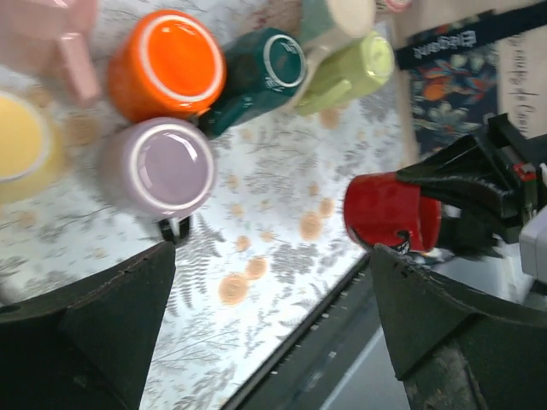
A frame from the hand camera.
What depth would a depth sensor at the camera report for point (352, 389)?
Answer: Approximately 0.553 metres
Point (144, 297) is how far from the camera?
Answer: Approximately 0.115 metres
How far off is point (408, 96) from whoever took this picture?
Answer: Approximately 0.588 metres
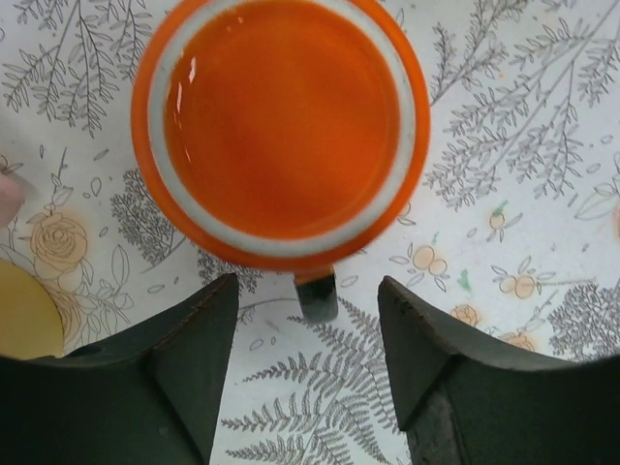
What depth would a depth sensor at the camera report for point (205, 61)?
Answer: Approximately 0.096 metres
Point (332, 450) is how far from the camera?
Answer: Approximately 0.217 metres
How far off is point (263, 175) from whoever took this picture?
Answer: Approximately 0.104 metres
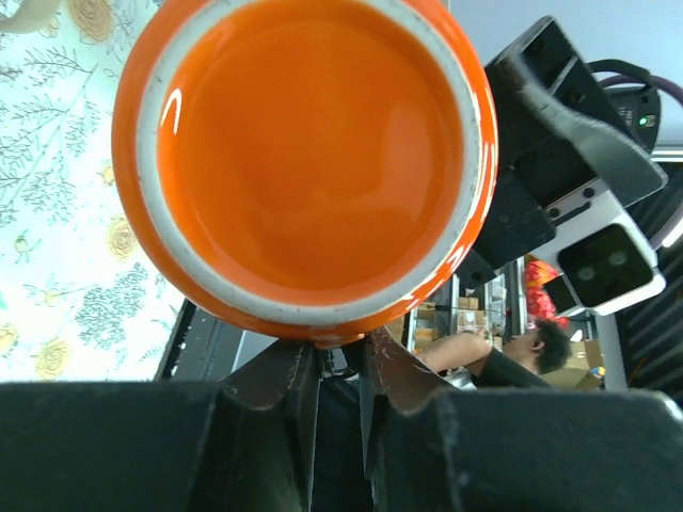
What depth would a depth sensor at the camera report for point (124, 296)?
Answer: Approximately 0.349 metres
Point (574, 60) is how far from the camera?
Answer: Approximately 0.187 metres
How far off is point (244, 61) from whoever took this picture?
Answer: Approximately 0.082 metres
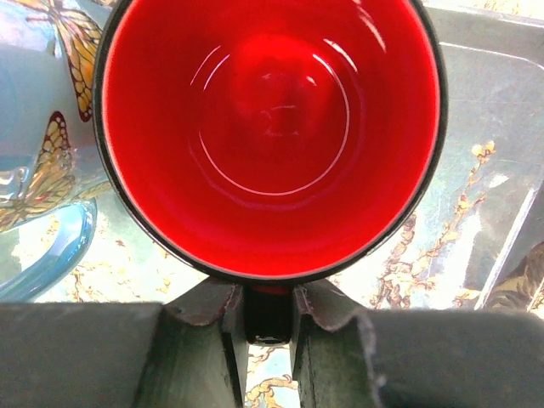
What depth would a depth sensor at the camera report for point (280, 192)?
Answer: Approximately 0.129 metres
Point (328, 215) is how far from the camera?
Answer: Approximately 0.110 metres
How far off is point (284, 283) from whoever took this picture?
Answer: Approximately 0.093 metres
